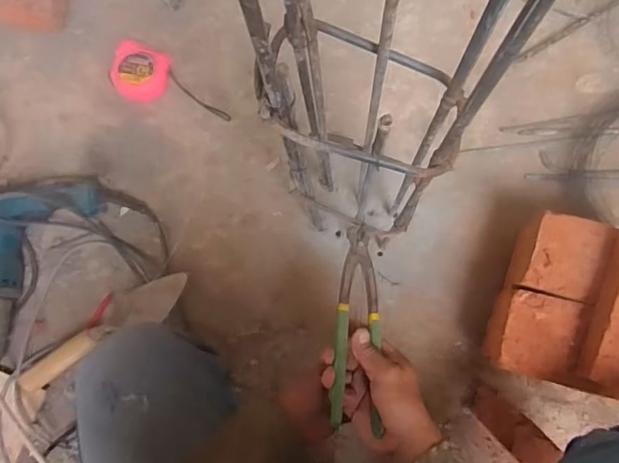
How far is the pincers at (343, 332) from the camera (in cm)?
51.7
